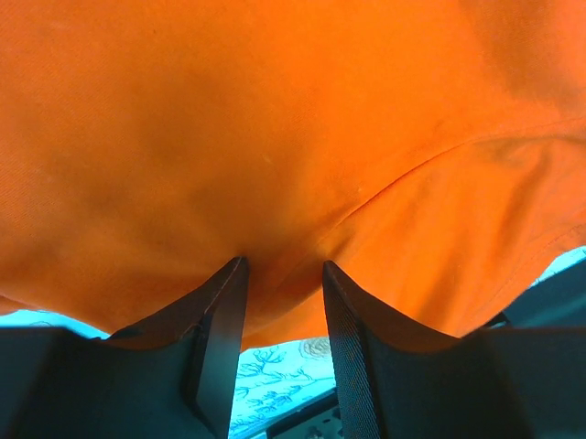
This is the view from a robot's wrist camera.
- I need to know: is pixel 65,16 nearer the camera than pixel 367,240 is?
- Yes
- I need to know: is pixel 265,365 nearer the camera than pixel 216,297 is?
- No
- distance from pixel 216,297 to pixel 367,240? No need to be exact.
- That's roughly 8cm.
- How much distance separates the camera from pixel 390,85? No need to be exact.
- Maybe 12cm.
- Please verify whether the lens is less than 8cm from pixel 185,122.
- No
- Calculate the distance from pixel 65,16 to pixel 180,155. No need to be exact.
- Roughly 4cm in a straight line.
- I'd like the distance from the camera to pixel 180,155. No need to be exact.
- It's 11cm away.
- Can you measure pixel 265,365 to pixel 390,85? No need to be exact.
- It's about 16cm.
